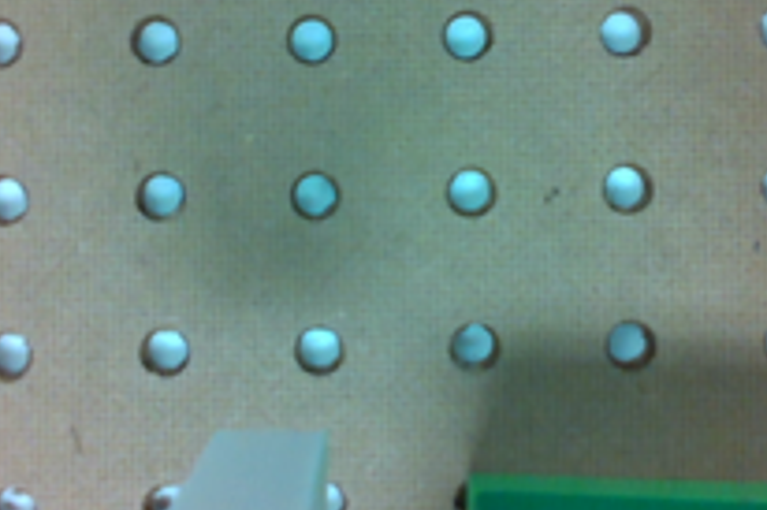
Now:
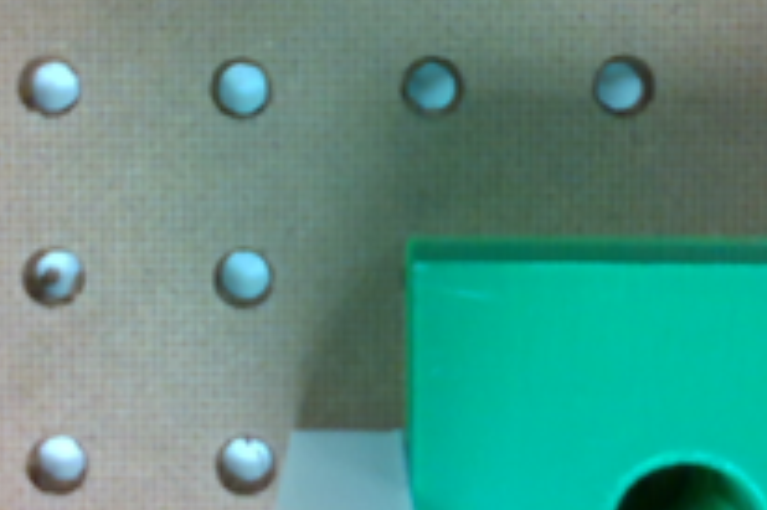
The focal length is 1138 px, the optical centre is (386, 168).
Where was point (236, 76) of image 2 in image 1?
[314, 337]
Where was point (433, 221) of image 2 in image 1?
[477, 457]
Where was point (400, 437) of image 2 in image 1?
out of view
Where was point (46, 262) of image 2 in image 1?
[161, 494]
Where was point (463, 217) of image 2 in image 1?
[502, 454]
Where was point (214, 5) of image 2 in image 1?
[296, 284]
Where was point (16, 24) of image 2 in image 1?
[138, 303]
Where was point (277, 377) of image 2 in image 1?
out of view
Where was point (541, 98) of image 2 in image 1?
[564, 356]
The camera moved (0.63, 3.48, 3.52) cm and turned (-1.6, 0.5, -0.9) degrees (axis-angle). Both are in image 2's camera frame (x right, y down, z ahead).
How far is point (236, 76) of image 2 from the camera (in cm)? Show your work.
In image 1: (314, 337)
Lens distortion: small
Corrected for the turn = (314, 337) rotated by (1.6, -0.5, 0.9) degrees = (302, 304)
Parallax in y = 304 - 76 = 228 px
Pixels from centre = 304 - 168 = 136 px
Depth = (focal length * move down - pixels from centre * move ahead) / parallax = (1138 * 3.48 - 136 * 3.52) / 228 = (3960.24 - 478.72) / 228 = 3481.52 / 228 = 15.3 cm
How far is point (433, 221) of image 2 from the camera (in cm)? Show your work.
In image 1: (477, 457)
Lens distortion: small
Corrected for the turn = (477, 457) rotated by (1.6, -0.5, 0.9) degrees = (462, 425)
Parallax in y = 425 - 221 = 204 px
Pixels from centre = 425 - 168 = 257 px
Depth = (focal length * move down - pixels from centre * move ahead) / parallax = (1138 * 3.48 - 257 * 3.52) / 204 = (3960.24 - 904.64) / 204 = 3055.6 / 204 = 15.0 cm
